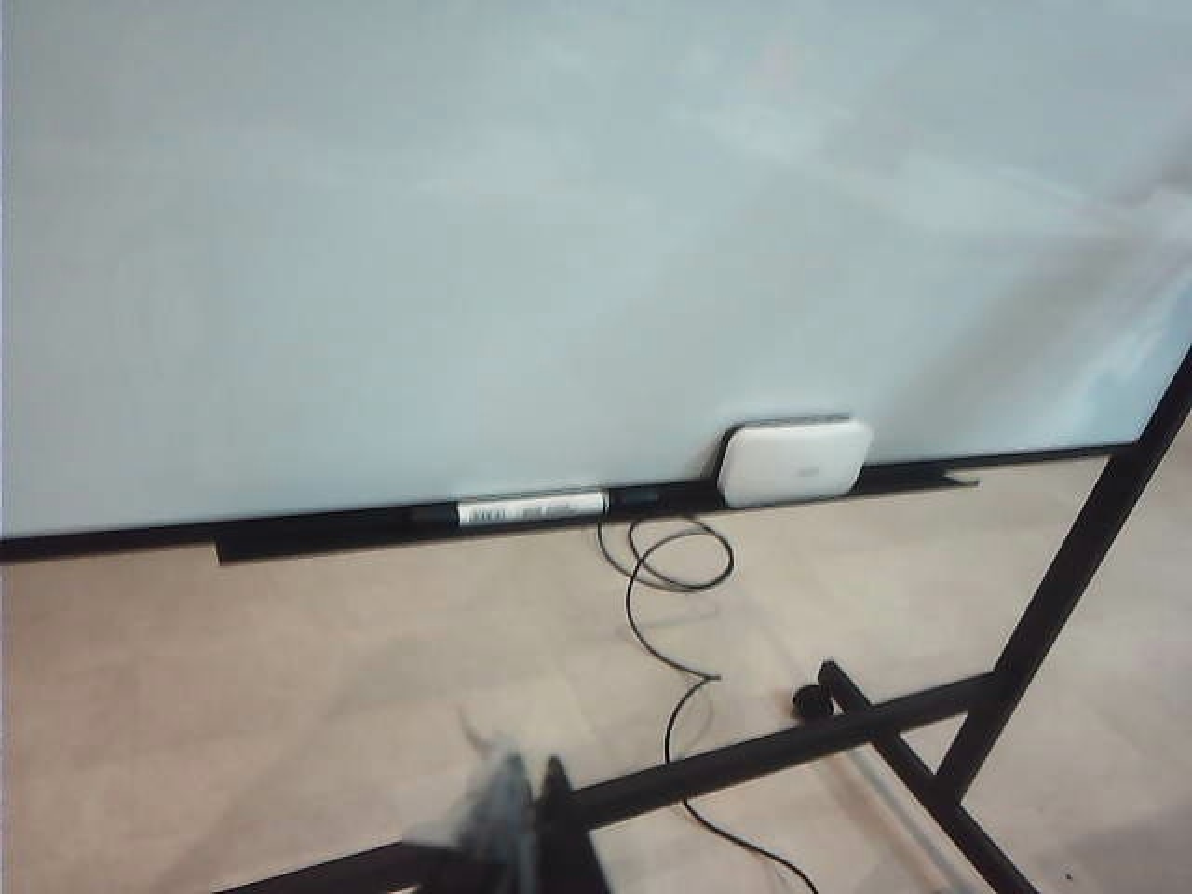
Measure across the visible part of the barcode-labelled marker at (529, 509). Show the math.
Real size ≈ 10.6 cm
Endpoints: (457, 516), (607, 503)
Size in pixels = √((607 - 457)² + (516 - 503)²) = 151 px
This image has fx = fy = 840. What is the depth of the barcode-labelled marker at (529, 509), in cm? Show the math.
Depth = focal length · real size / size in pixels = 840 · 10.6 / 151 = 59.0 cm
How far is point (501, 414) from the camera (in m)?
0.53
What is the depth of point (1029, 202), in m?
0.63
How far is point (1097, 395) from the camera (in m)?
0.81
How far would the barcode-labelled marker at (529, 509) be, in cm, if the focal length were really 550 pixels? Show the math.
Depth = focal length · real size / size in pixels = 550 · 10.6 / 151 = 38.6 cm
